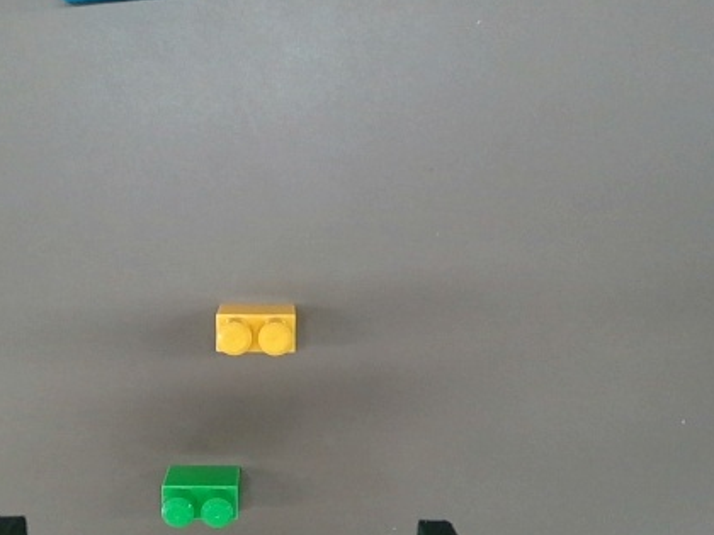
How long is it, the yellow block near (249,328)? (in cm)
About 5.9 cm
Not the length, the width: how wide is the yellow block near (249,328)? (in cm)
About 3.7 cm
